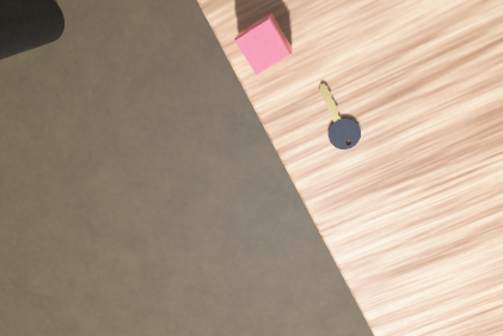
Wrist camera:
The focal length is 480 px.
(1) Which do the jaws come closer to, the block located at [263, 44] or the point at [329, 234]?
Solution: The block located at [263, 44].
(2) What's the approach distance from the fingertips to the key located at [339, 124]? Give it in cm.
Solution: 25.1 cm.
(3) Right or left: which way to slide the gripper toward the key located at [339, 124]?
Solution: Right.
